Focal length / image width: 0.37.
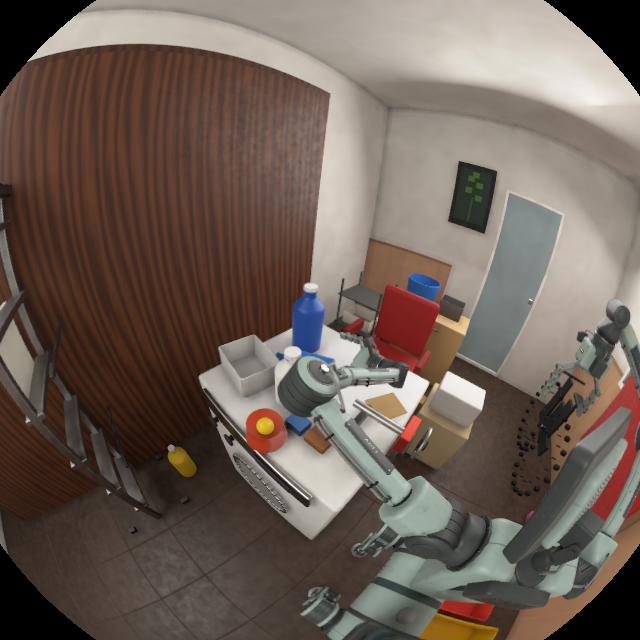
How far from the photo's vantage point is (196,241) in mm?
916

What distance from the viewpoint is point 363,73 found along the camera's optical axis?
1141mm

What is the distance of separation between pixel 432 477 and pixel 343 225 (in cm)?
227.7

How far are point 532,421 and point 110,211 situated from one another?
341.9 cm

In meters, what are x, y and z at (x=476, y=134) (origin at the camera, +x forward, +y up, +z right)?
(1.407, 1.793, 1.513)

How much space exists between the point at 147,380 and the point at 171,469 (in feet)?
2.160

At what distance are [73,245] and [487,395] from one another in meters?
3.133

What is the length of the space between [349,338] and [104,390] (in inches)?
45.79

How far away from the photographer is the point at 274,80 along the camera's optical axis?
2.381ft

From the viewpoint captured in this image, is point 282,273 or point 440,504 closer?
point 440,504

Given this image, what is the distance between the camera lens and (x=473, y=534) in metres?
0.196

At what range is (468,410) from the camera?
107.5 cm

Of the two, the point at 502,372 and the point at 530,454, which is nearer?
the point at 530,454

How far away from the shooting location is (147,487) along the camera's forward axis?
0.914 m

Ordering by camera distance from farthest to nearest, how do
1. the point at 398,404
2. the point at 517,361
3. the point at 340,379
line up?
the point at 517,361 → the point at 398,404 → the point at 340,379

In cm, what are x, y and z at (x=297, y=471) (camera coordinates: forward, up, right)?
(51.6, -38.8, -5.8)

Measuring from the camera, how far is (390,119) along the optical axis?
187.3 cm

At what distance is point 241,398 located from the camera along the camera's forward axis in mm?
700

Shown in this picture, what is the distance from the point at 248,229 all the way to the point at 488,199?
2.130 meters

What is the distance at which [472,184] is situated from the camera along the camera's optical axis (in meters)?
1.653

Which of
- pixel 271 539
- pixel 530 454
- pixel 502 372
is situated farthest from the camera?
pixel 502 372

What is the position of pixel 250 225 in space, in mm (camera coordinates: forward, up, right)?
(1103, 483, -356)

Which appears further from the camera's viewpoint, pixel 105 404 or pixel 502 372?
pixel 502 372
